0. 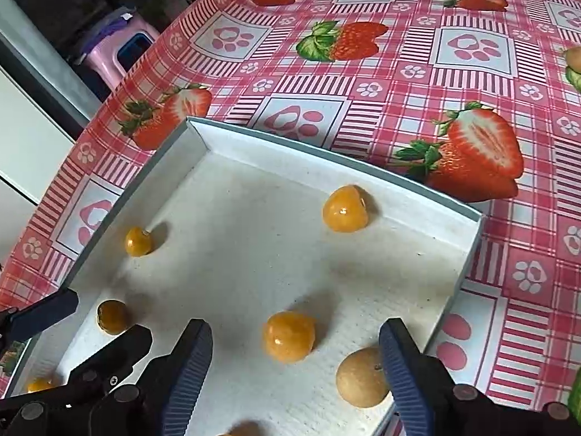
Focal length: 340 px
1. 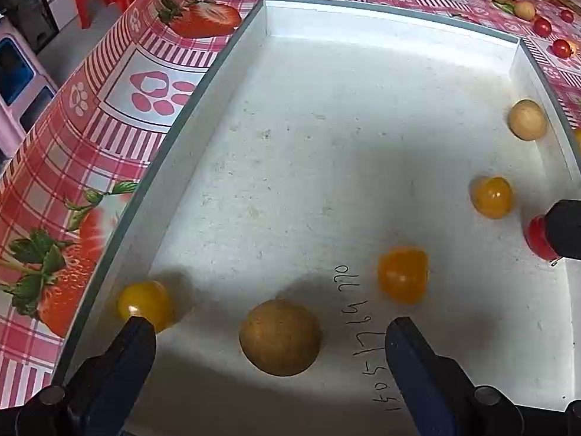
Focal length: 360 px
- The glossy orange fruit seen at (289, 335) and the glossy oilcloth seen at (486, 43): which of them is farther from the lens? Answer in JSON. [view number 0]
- {"estimate": "glossy oilcloth"}
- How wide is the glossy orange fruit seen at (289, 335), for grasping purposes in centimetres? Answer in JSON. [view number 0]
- {"estimate_cm": 2.5}
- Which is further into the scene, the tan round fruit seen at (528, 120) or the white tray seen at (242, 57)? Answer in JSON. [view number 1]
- {"estimate": "white tray"}
